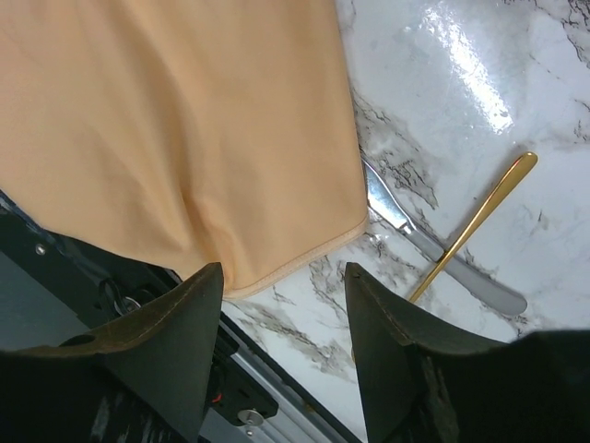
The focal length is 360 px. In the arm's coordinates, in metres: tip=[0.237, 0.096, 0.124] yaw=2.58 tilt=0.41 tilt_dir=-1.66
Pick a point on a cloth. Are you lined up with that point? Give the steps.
Cloth: pixel (179, 134)
Where the gripper would land: (318, 177)
Offset right in the image ≈ -0.096 m
Offset up in the image ≈ 0.025 m
Image right, in the arm's axes = (cos(yaw), sin(yaw)) = (cos(2.58), sin(2.58)) = (-0.846, 0.533)
Image up, in the arm's axes = (-sin(yaw), cos(yaw)) = (-0.533, -0.846)
Move = offset right × image right + offset up × image up = -0.096 × (-0.846, 0.533) + 0.025 × (-0.533, -0.846) = (0.068, -0.072) m
New position = tip + move = (0.237, 0.096) + (0.068, -0.072) = (0.305, 0.024) m
Length of the move = √(0.068² + (-0.072)²) = 0.099 m
Lined up (within 0.02 m)? 0.099 ≥ 0.02, so no
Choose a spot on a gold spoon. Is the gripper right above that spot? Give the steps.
Gold spoon: pixel (523, 165)
Where the gripper would land: (318, 177)
Offset right in the image ≈ 0.120 m
Offset up in the image ≈ 0.015 m
Image right, in the arm's axes = (cos(yaw), sin(yaw)) = (cos(2.58), sin(2.58)) = (-0.846, 0.533)
Image up, in the arm's axes = (-sin(yaw), cos(yaw)) = (-0.533, -0.846)
Move = offset right × image right + offset up × image up = 0.120 × (-0.846, 0.533) + 0.015 × (-0.533, -0.846) = (-0.110, 0.051) m
New position = tip + move = (0.237, 0.096) + (-0.110, 0.051) = (0.127, 0.147) m
Length of the move = √((-0.110)² + 0.051²) = 0.121 m
Lined up (within 0.02 m)? 0.121 ≥ 0.02, so no
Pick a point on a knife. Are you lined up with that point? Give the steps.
Knife: pixel (494, 294)
Where the gripper would land: (318, 177)
Offset right in the image ≈ 0.131 m
Offset up in the image ≈ -0.086 m
Image right, in the arm's axes = (cos(yaw), sin(yaw)) = (cos(2.58), sin(2.58)) = (-0.846, 0.533)
Image up, in the arm's axes = (-sin(yaw), cos(yaw)) = (-0.533, -0.846)
Move = offset right × image right + offset up × image up = 0.131 × (-0.846, 0.533) + (-0.086) × (-0.533, -0.846) = (-0.065, 0.143) m
New position = tip + move = (0.237, 0.096) + (-0.065, 0.143) = (0.172, 0.239) m
Length of the move = √((-0.065)² + 0.143²) = 0.157 m
Lined up (within 0.02 m)? 0.157 ≥ 0.02, so no
